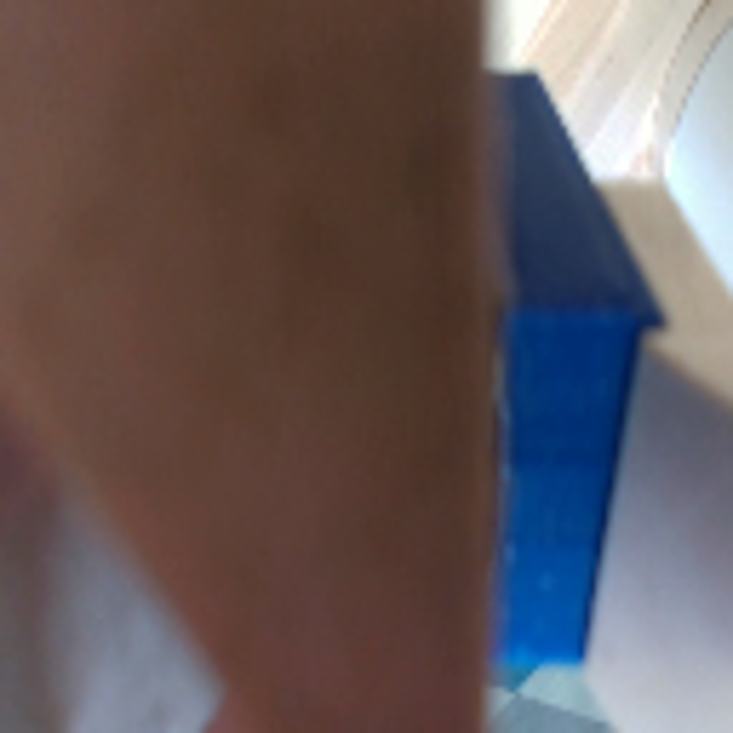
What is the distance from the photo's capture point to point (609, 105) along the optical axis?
371mm

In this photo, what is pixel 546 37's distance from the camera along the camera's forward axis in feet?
1.19

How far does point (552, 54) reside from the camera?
364 mm

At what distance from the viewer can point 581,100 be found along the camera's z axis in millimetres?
369
